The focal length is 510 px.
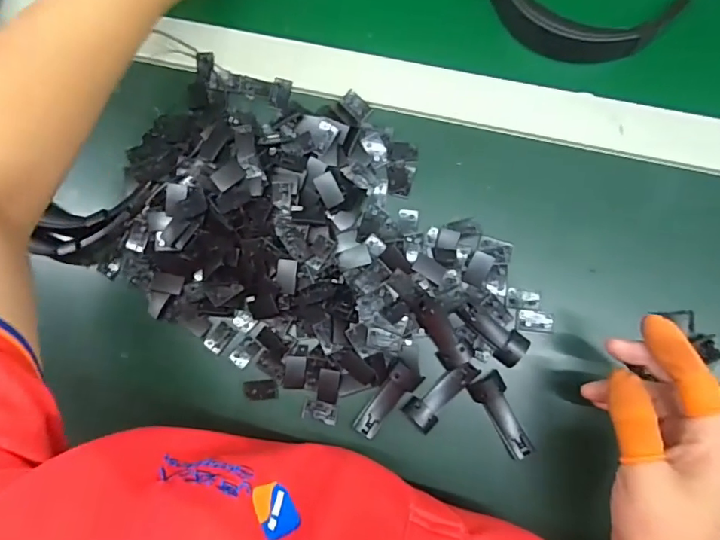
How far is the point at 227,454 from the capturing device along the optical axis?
0.804ft

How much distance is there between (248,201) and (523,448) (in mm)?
268

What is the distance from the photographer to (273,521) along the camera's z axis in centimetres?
22.7

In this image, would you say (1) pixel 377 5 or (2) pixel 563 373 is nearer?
(2) pixel 563 373

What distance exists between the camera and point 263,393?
1.268 ft

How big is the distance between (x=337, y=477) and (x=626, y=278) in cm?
28.3

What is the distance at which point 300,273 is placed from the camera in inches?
14.82

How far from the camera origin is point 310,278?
37.8 cm

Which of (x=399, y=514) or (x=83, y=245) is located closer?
(x=399, y=514)

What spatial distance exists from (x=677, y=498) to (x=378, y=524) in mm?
162

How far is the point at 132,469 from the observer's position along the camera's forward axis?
0.20 metres

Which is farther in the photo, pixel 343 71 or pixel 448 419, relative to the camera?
pixel 343 71

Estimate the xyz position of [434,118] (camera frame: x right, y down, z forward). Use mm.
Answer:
(57, -120, 408)

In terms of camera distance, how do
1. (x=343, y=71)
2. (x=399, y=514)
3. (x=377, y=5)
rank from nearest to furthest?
(x=399, y=514)
(x=343, y=71)
(x=377, y=5)

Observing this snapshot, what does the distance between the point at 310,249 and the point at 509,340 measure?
0.16m

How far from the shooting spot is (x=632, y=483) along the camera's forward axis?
29.6cm

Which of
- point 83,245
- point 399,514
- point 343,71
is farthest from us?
point 343,71

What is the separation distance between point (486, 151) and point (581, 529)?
0.29m

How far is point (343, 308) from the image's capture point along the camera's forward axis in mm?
390

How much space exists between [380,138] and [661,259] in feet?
0.76

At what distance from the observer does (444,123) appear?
40.9 cm

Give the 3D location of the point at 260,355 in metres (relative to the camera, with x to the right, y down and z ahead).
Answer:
(-0.079, 0.066, 0.388)

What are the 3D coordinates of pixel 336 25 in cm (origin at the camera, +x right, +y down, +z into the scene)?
(-2.6, -25.0, 51.4)
